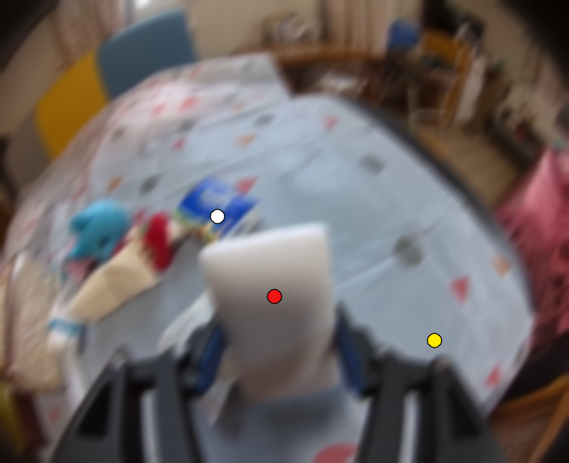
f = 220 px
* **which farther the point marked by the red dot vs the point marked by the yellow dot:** The point marked by the yellow dot.
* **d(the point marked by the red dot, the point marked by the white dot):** 5 in.
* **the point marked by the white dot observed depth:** 7 in.
